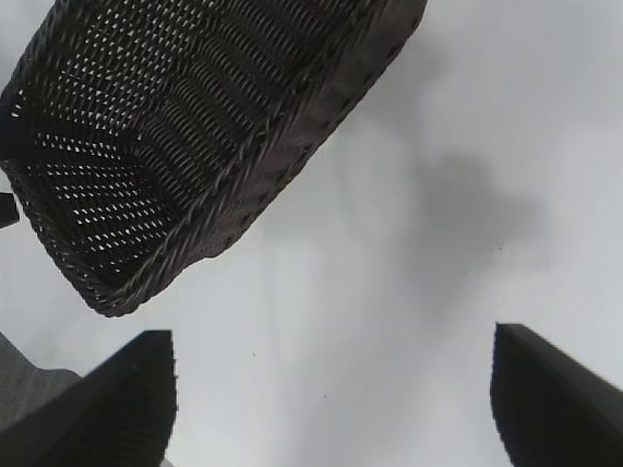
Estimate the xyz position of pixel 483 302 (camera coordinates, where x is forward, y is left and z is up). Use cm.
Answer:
(31.0, -9.6, -3.8)

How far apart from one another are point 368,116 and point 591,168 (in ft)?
0.438

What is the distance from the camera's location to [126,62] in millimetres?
389

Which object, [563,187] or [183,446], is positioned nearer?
[563,187]

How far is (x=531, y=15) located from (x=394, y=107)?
3.57 inches

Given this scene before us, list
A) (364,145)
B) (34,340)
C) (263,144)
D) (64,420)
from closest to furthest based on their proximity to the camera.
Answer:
(64,420)
(263,144)
(364,145)
(34,340)

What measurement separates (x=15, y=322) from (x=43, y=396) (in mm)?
72

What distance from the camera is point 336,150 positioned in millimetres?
364

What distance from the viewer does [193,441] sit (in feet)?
1.319

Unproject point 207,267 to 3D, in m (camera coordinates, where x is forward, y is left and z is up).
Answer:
(0.403, 0.074, -0.025)

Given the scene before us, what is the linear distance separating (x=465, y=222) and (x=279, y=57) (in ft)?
0.540

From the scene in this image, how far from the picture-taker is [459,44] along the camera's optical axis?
32.8 cm

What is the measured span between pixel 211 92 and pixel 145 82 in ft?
0.156

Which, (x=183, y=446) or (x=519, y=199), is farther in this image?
(x=183, y=446)

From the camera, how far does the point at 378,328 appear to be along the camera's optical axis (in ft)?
1.111

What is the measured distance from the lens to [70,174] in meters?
0.388

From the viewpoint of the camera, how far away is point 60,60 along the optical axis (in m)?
0.367

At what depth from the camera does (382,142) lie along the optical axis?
349 millimetres

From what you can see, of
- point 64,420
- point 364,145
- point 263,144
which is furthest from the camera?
point 364,145

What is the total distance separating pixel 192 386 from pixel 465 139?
25.5cm

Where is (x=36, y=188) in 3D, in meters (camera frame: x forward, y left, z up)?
(0.365, 0.176, 0.029)

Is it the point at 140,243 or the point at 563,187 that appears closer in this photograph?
the point at 563,187

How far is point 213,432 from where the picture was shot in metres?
0.394
